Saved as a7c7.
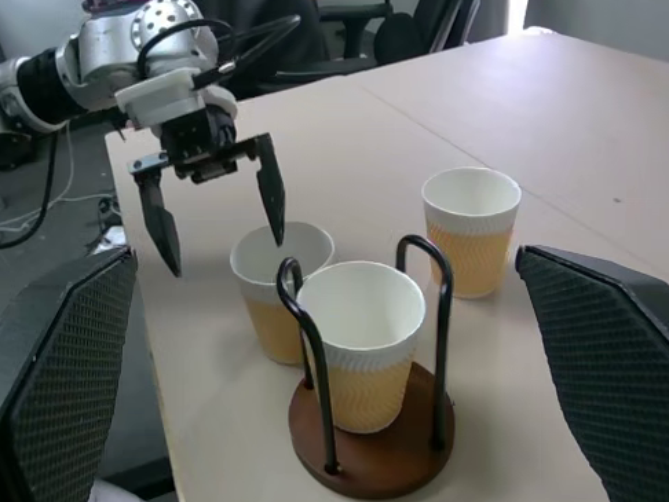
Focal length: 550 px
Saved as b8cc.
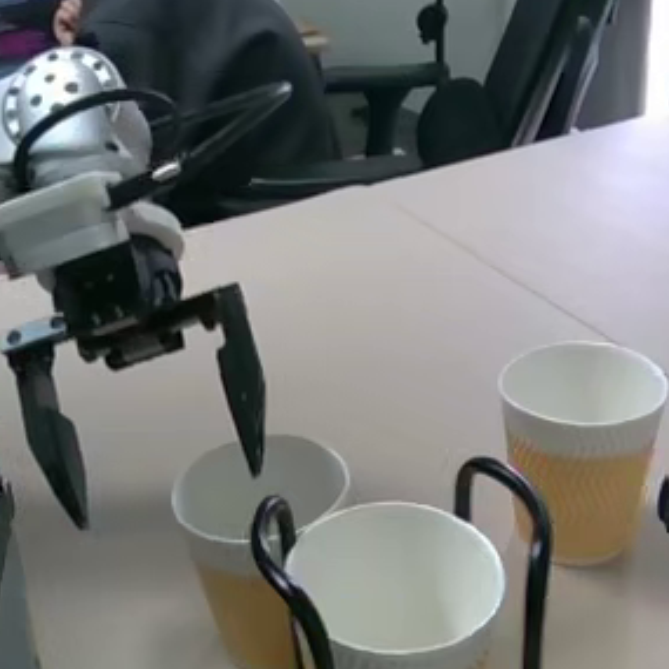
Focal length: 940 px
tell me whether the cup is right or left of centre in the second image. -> Right
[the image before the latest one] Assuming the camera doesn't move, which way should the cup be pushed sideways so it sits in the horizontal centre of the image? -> Left
